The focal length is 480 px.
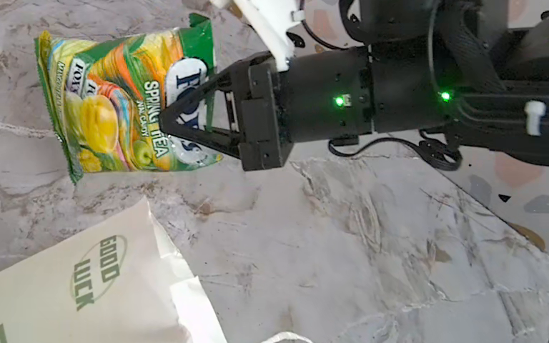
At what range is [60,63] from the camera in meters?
0.386

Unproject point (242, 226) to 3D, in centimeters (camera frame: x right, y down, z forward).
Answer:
(-3.7, 5.3, 50.0)

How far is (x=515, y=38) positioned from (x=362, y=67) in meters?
0.082

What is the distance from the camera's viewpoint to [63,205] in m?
0.427

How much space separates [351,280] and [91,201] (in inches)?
10.66

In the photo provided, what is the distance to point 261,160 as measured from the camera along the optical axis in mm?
332

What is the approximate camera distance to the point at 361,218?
0.573 metres

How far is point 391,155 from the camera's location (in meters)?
0.653

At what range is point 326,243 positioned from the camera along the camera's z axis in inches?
21.01

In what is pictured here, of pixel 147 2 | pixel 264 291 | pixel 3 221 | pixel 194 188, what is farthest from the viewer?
pixel 147 2

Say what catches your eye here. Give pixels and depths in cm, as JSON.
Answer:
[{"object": "green-yellow snack packet", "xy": [119, 104], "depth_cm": 37.6}]

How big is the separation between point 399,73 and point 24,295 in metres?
0.247

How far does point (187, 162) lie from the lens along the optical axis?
405 millimetres

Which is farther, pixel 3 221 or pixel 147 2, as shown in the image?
pixel 147 2

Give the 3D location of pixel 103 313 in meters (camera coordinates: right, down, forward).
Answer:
(-0.062, 0.049, 0.164)

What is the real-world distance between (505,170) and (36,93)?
0.587 metres

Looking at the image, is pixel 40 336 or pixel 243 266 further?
pixel 243 266

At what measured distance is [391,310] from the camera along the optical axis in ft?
1.709
